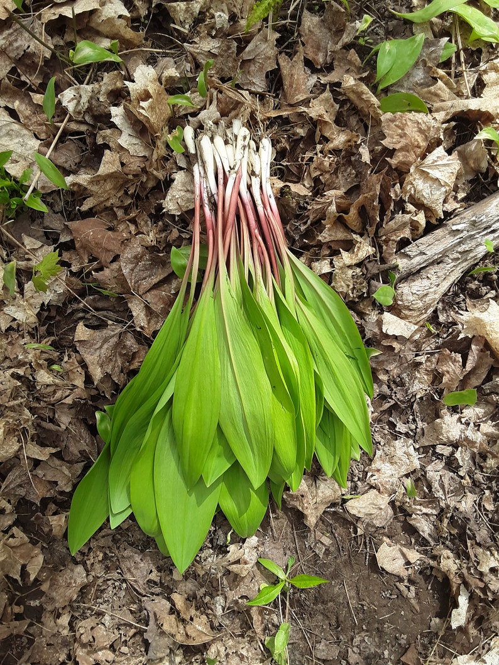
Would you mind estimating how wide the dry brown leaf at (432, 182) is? 4 centimeters.
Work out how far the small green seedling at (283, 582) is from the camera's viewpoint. 39 centimeters.
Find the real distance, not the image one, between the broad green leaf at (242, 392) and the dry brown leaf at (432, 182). 25 centimeters.
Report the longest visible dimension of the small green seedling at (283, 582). 7 centimeters.
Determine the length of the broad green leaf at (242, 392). 14 centimeters.
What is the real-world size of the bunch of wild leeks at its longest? 31 centimeters.
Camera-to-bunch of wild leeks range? 32 centimeters.
